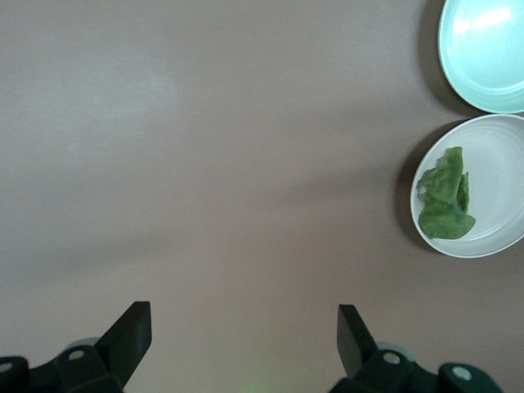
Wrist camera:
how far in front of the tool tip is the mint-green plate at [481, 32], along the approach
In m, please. Looking down the gripper's axis, the fingertips are behind the mint-green plate at [481, 32] by 0.237 m.
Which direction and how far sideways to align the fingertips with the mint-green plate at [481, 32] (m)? Measured left/right from the fingertips, the mint-green plate at [481, 32] sits 0.270 m to the right.
